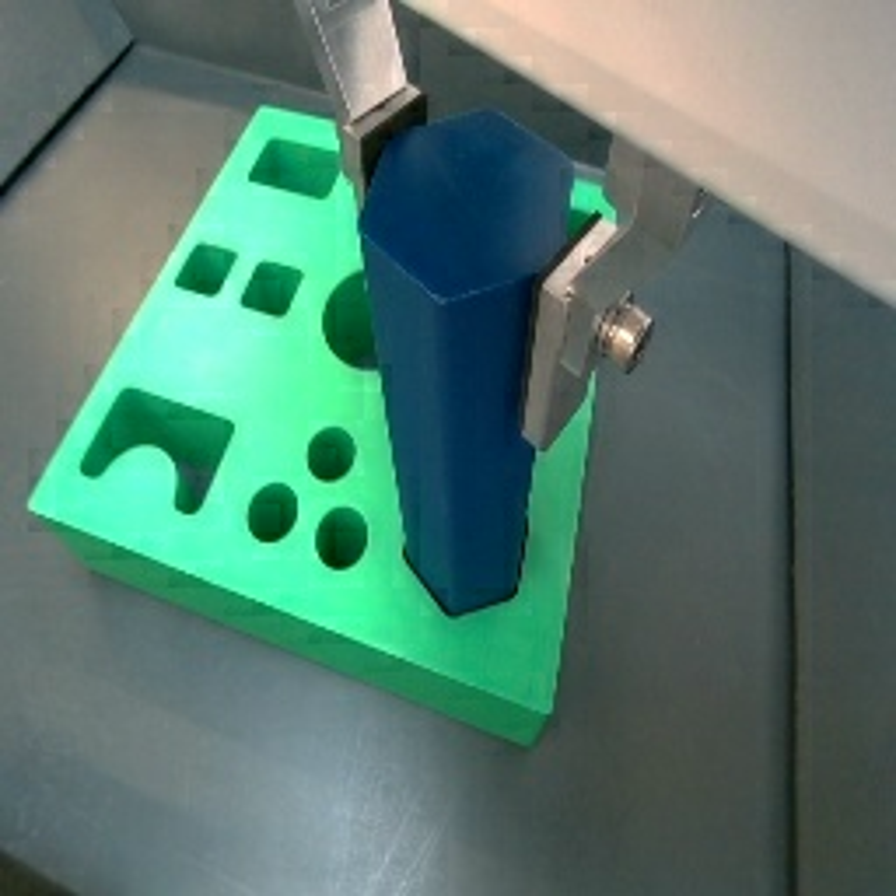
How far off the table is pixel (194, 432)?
3.2 centimeters.
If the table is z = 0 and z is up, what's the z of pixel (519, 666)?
4.8 centimeters.
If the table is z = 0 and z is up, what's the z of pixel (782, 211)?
21.3 centimeters.
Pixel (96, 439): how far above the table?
4.7 centimeters.
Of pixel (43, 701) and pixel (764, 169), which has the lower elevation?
Pixel (43, 701).
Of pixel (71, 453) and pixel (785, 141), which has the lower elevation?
Pixel (71, 453).
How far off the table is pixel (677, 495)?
0.0 centimeters.
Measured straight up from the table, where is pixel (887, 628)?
3.5 centimeters.
